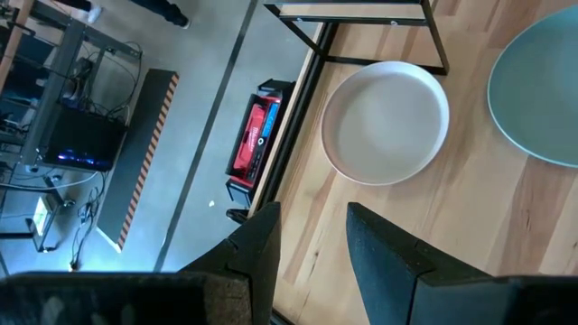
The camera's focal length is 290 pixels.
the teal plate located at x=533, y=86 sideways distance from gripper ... 0.277 m to the right
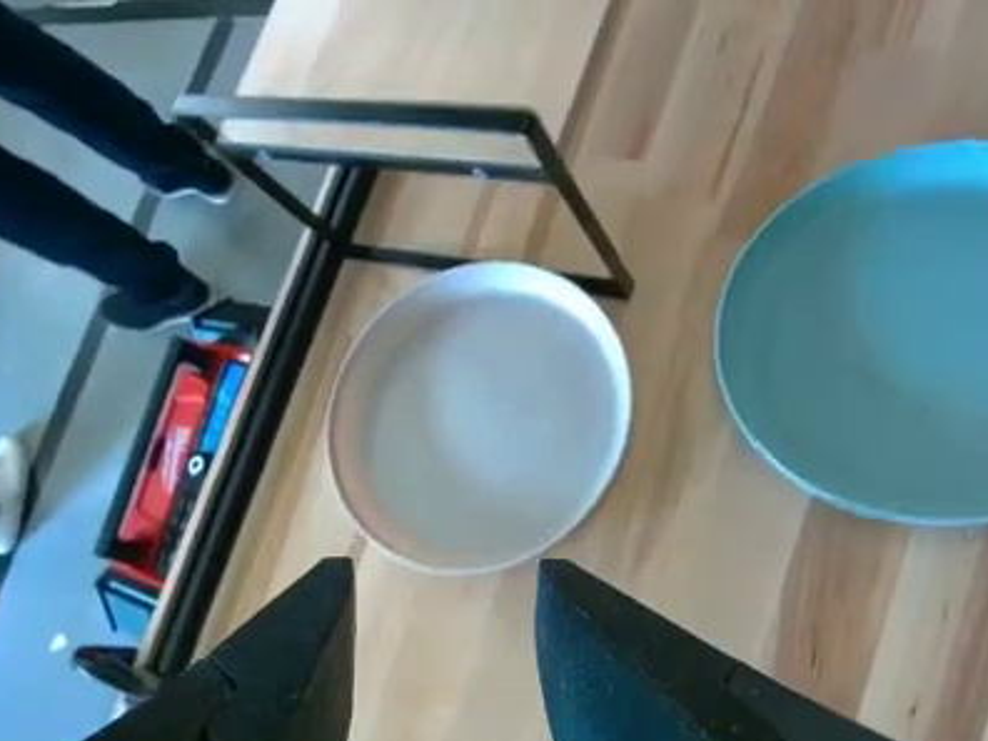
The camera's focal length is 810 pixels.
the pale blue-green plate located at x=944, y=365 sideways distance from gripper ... 0.252 m to the right
